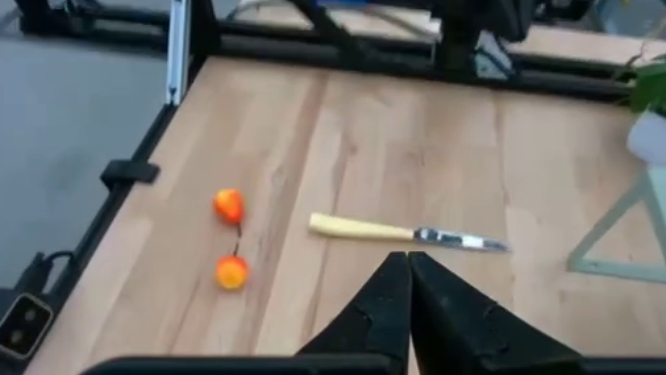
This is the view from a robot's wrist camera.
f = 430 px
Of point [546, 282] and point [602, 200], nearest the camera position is point [546, 282].
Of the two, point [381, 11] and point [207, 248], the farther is point [381, 11].
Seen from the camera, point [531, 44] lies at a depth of 65.3cm.
